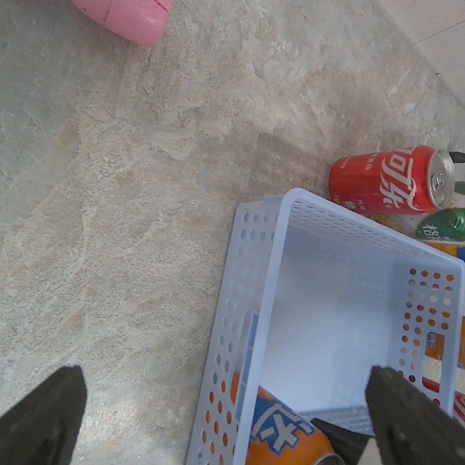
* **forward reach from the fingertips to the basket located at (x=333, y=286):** 22.5 centimetres.
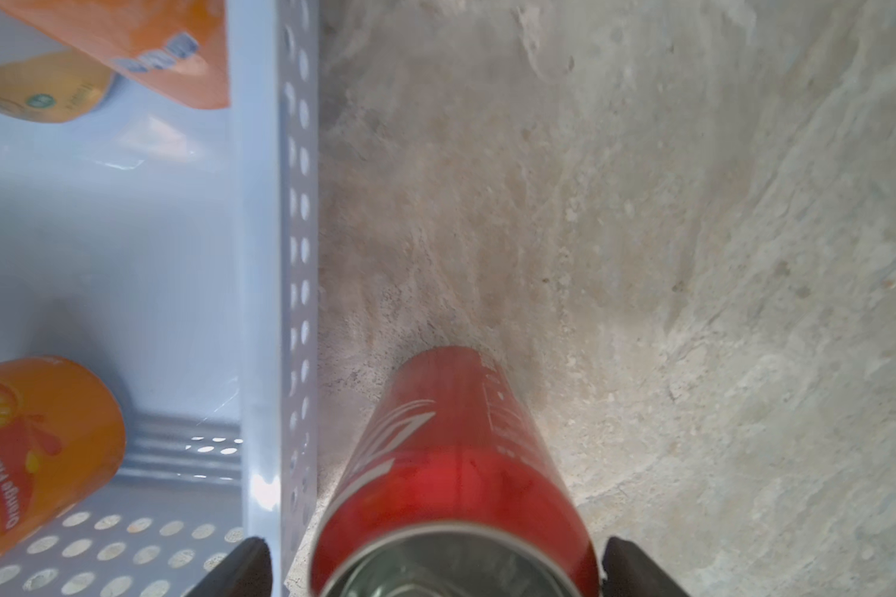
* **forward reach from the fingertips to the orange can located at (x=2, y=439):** 4.4 centimetres.
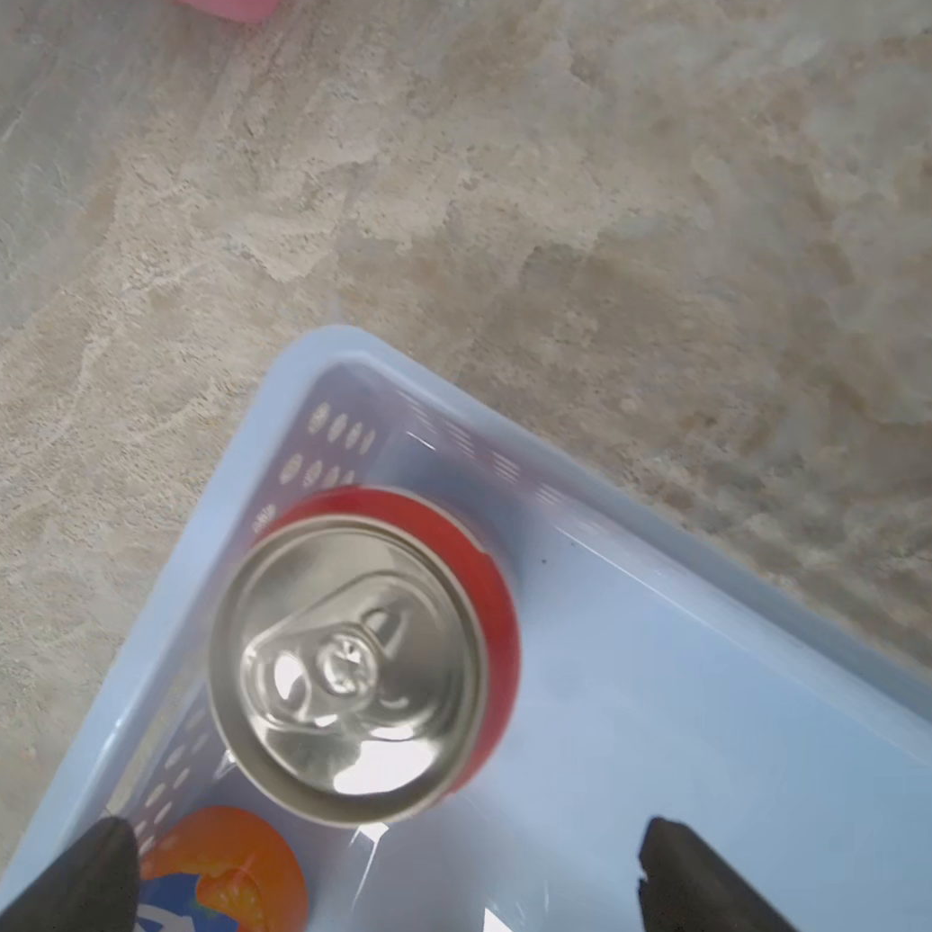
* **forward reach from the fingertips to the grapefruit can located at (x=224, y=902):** 5.5 centimetres.
